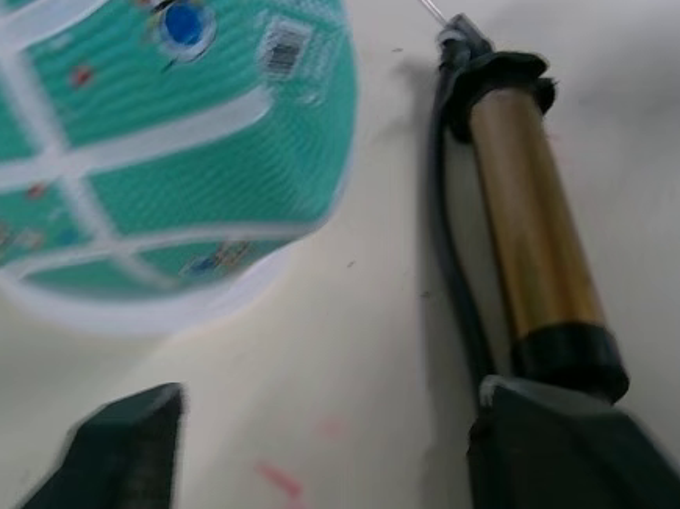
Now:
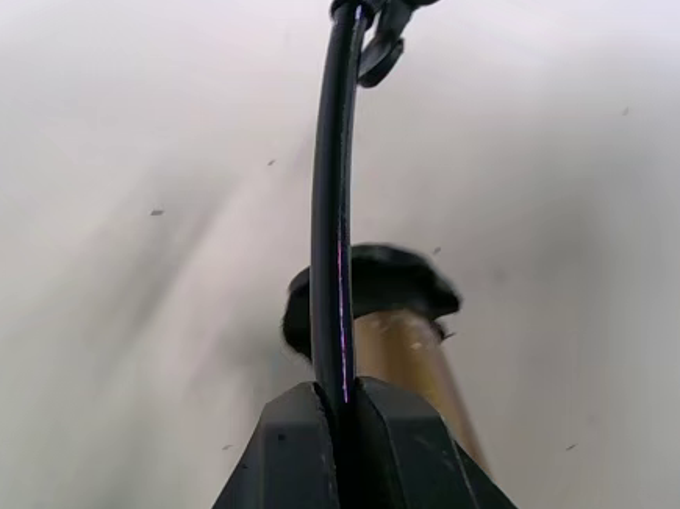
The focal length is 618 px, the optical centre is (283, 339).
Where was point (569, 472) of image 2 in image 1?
[653, 195]
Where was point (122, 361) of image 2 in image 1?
[386, 92]
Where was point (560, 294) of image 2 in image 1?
[667, 124]
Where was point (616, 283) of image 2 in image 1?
out of view
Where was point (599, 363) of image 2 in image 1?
out of view
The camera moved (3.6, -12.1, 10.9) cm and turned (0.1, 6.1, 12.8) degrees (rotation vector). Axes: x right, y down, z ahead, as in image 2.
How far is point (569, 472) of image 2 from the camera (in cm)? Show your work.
Same point in image 1: (653, 195)
Lens distortion: small
Without the rotation = (653, 195) rotated by (-0.1, -6.1, -12.8) degrees = (531, 136)
Shift in y = 136 - 472 = -336 px
Pixels from centre = 136 - 339 = -203 px
Depth = (focal length · move down - pixels from centre · move ahead) / shift = (618 · (-12.1) - (-203) · 10.9) / (-336) = (-7477.8 - (-2212.7)) / (-336) = -5265.1 / (-336) = 15.7 cm
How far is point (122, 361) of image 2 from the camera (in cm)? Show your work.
Same point in image 1: (386, 92)
Lens distortion: small
Without the rotation = (386, 92) rotated by (-0.1, -6.1, -12.8) degrees = (263, 86)
Shift in y = 86 - 361 = -275 px
Pixels from centre = 86 - 339 = -253 px
Depth = (focal length · move down - pixels from centre · move ahead) / shift = (618 · (-12.1) - (-253) · 10.9) / (-275) = (-7477.8 - (-2757.7)) / (-275) = -4720.1 / (-275) = 17.2 cm
